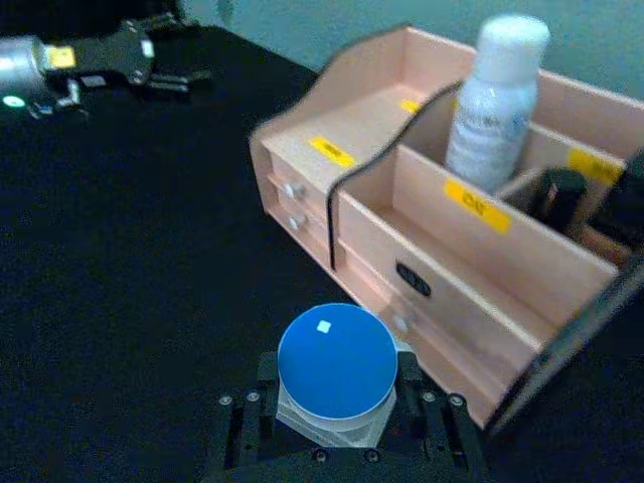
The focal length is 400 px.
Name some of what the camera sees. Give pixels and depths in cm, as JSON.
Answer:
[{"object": "jar", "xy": [337, 360], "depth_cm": 15.2}]

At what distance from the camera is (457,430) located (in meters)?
0.124

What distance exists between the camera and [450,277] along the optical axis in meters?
0.223

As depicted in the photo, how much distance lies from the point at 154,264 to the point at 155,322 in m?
0.067

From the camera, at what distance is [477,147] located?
0.247 m

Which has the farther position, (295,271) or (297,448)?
(295,271)

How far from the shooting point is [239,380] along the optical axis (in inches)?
11.20

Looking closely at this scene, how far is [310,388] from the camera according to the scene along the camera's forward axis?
0.485 feet

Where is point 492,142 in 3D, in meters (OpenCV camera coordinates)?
(0.106, -0.061, 0.241)

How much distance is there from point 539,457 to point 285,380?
0.187m

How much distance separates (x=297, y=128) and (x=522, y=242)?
21.6 centimetres

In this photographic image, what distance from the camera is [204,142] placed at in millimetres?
516

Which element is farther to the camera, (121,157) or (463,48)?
(121,157)

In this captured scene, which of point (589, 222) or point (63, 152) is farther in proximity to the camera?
point (63, 152)

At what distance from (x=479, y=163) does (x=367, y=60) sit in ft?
0.582

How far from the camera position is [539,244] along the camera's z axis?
0.750ft

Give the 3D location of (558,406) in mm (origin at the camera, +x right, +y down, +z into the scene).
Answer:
(156, 107, 255)

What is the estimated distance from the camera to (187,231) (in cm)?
39.7
